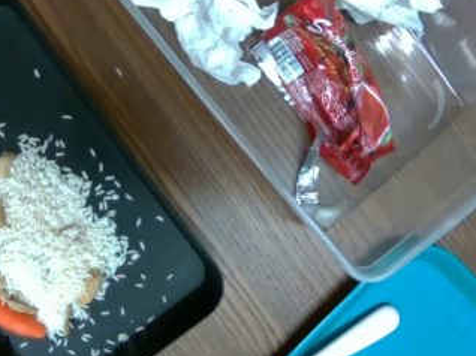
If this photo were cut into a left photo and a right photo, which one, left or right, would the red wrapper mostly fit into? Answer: right
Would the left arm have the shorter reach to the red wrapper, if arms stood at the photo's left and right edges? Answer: no
